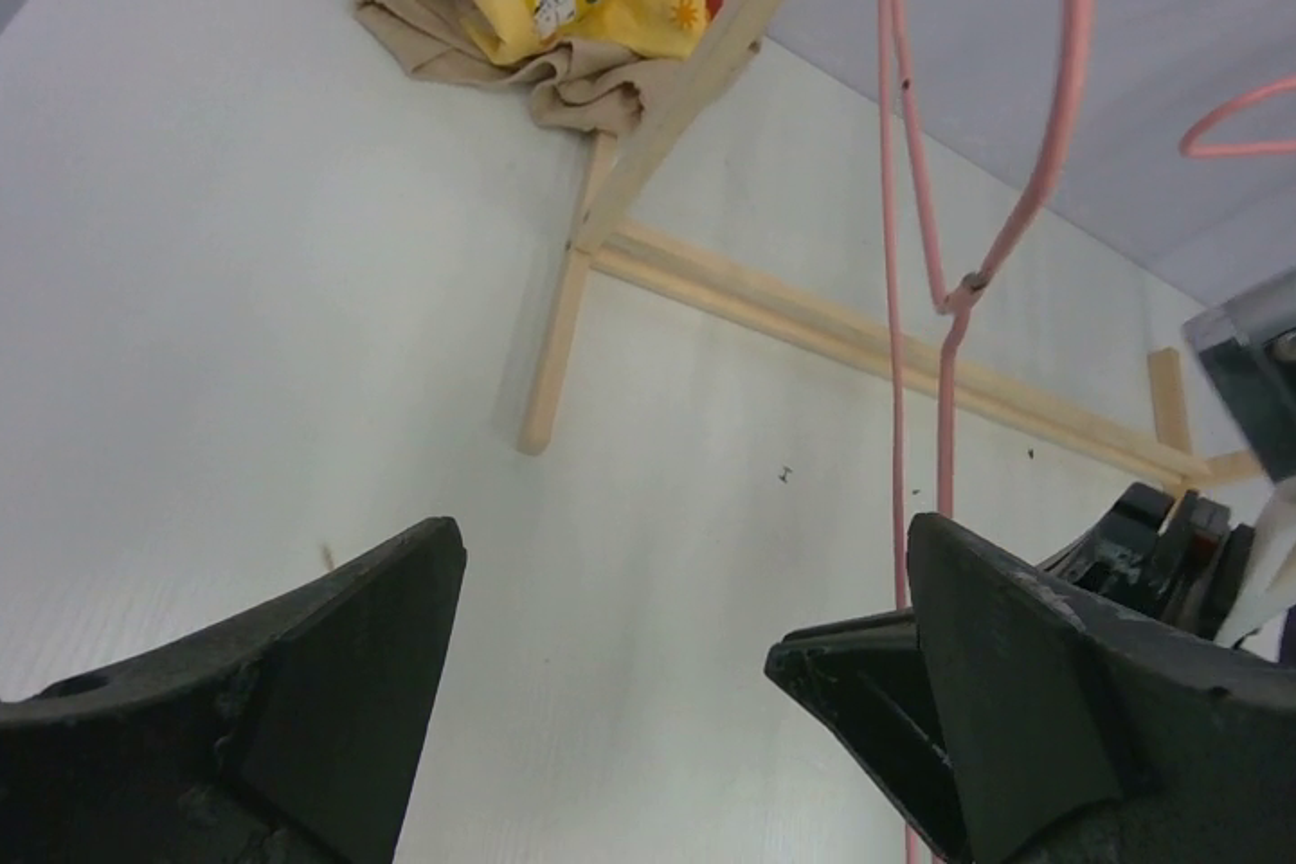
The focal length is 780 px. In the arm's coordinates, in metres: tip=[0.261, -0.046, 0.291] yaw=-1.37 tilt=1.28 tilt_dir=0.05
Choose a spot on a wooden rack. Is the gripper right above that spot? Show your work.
Wooden rack: pixel (620, 247)
Going straight down, the gripper lands at: (432, 652)
Error right in the picture ≈ 0.081 m
Error up in the picture ≈ 0.243 m
Picture right, in the arm's axes = (cos(yaw), sin(yaw)) = (cos(-1.37), sin(-1.37)) = (0.199, -0.980)
Picture up, in the arm's axes = (-sin(yaw), cos(yaw)) = (0.980, 0.199)
Move = error right × picture right + error up × picture up = 0.081 × (0.199, -0.980) + 0.243 × (0.980, 0.199) = (0.254, -0.031) m
New position = tip + move = (0.261, -0.046) + (0.254, -0.031) = (0.515, -0.077) m
Distance to move = √(0.254² + (-0.031)²) = 0.256 m
Lined up (within 0.02 m)? 0.256 ≥ 0.02, so no
